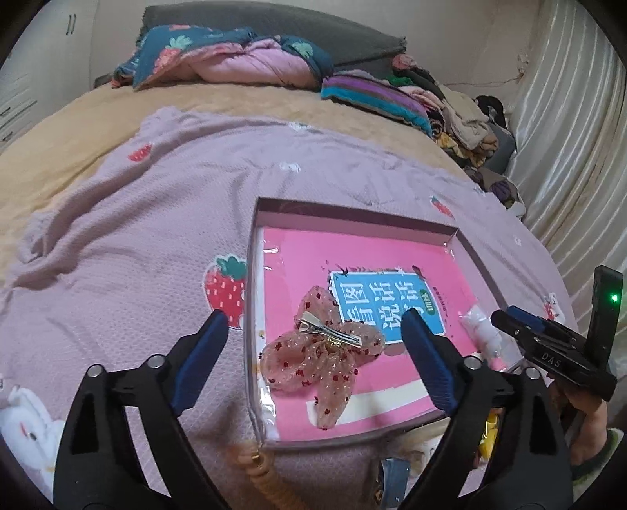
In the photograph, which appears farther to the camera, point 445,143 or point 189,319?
point 445,143

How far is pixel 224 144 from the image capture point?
0.374 m

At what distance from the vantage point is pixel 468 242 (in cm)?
31.0

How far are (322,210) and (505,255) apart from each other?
402 millimetres

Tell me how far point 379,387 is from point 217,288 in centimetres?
16.4

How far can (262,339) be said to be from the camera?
0.180 m

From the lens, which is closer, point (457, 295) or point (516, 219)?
point (457, 295)

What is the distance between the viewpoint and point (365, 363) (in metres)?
0.185

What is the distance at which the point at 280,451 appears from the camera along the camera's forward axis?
0.398 ft

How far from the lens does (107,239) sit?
18.7 cm

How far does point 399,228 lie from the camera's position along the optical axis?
1.022 ft

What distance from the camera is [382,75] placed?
5.020 ft

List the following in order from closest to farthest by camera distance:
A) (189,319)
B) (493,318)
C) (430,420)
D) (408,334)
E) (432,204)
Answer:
(408,334), (430,420), (189,319), (493,318), (432,204)

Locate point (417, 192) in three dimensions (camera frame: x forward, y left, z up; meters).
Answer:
(0.449, -0.211, 0.117)

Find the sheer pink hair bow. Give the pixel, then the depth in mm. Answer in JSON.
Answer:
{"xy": [321, 355], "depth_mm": 152}

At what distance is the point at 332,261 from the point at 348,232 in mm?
56

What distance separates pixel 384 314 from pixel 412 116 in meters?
1.147

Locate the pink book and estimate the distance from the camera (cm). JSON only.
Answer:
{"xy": [376, 251], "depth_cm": 29.2}

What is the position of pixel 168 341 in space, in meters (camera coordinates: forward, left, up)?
(0.154, 0.113, -0.071)

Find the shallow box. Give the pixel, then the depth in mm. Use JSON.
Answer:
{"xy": [352, 214], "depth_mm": 285}
